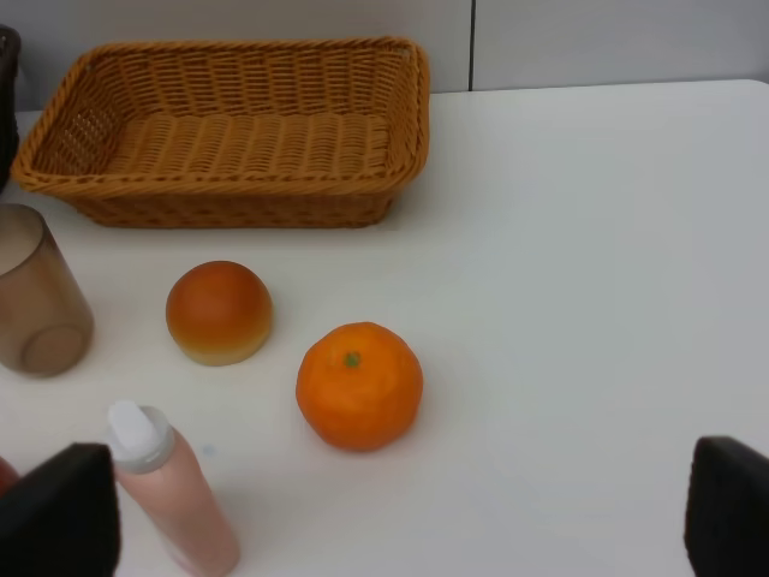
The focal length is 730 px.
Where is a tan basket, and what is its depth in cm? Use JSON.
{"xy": [230, 120], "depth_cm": 65.2}
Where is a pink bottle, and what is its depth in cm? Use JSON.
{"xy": [174, 498], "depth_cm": 32.5}
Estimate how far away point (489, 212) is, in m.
0.569
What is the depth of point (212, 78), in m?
0.641
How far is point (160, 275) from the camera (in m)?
0.535
